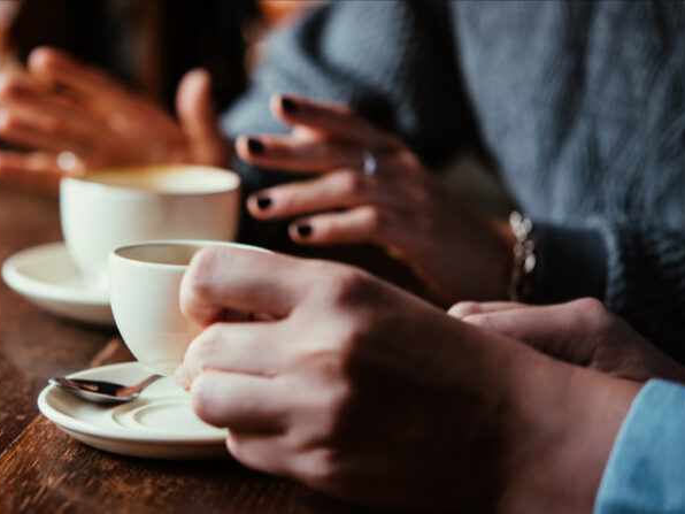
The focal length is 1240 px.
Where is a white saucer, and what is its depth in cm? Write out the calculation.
Position in the image: (136, 417)
Edge pixels: (37, 397), (225, 436)
Span in the image = √((225 - 37)² + (436 - 397)²) = 192 px
Real span ≈ 9.5 cm
Distance = focal length × real span / span in the image = 1240 × 9.5 / 192 = 61.4 cm
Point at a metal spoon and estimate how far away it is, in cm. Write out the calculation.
Position in the image: (102, 389)
Edge pixels: (49, 383), (161, 377)
Span in the image = √((161 - 49)² + (383 - 377)²) = 112 px
Real span ≈ 5.7 cm
Distance = focal length × real span / span in the image = 1240 × 5.7 / 112 = 63.1 cm
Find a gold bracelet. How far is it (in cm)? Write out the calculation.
Position in the image: (522, 258)
Edge pixels: (521, 300), (523, 216)
Span in the image = √((523 - 521)² + (300 - 216)²) = 84 px
Real span ≈ 5.7 cm
Distance = focal length × real span / span in the image = 1240 × 5.7 / 84 = 84.1 cm
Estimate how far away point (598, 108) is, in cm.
97.1
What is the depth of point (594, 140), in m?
0.977
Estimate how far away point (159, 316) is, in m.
0.612
